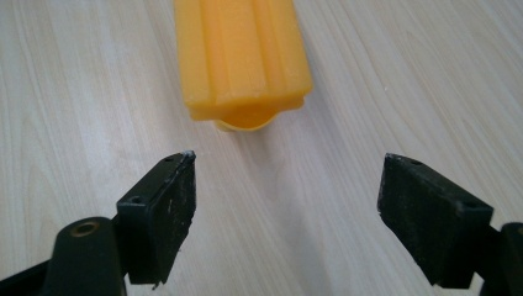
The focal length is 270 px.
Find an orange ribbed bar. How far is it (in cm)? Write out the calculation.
Position in the image: (246, 73)
Edges: (180, 67), (306, 58)
Span in pixels = √((306 − 180)² + (67 − 58)²) = 126 px
Actual span ≈ 7.1 cm
Depth = focal length × actual span / span in pixels = 270 × 7.1 / 126 = 15.2 cm
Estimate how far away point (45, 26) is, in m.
0.240
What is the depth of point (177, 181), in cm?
8.1
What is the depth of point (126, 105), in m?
0.226
